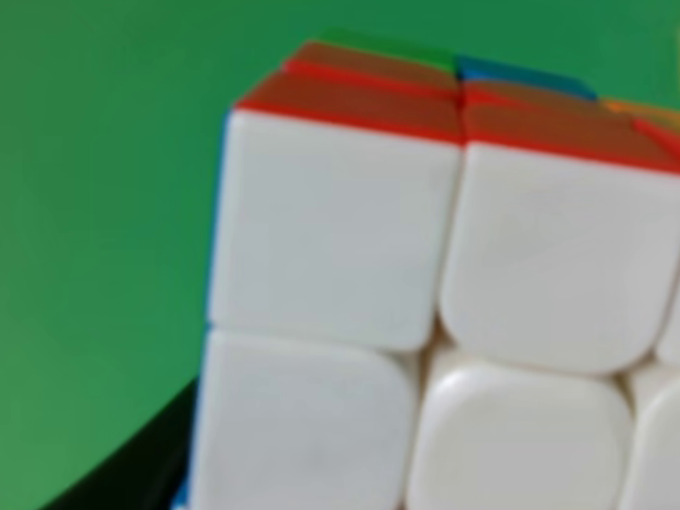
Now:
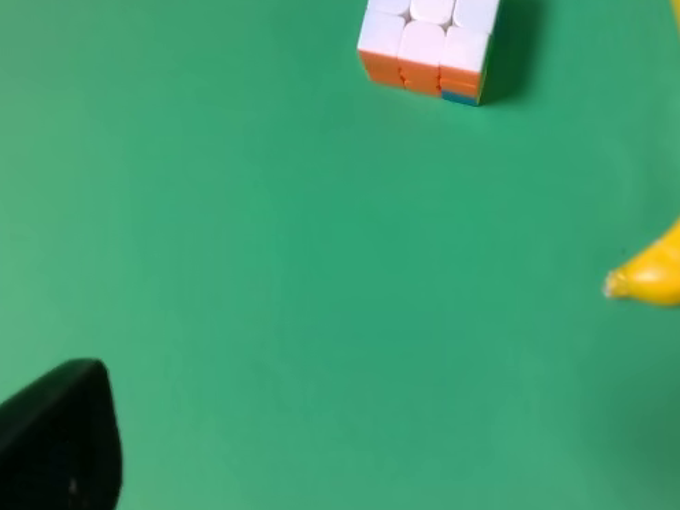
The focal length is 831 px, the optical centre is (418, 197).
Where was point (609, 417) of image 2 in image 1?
out of view
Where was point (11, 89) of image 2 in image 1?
out of view
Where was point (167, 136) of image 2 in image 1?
[44, 406]
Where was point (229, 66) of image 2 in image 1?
[119, 298]
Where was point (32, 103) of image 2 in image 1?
out of view
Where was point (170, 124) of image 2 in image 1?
[47, 388]
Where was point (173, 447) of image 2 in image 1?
out of view
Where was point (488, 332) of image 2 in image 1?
out of view
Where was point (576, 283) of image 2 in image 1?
out of view
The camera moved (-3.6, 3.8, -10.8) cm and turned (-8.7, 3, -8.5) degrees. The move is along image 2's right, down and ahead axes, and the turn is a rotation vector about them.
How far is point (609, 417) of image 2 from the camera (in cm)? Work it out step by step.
Match in image 1: out of view, so can't triangulate
Estimated depth ≈ 39.5 cm
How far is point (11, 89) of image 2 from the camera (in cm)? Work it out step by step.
Match in image 1: out of view, so can't triangulate
Estimated depth ≈ 42.5 cm
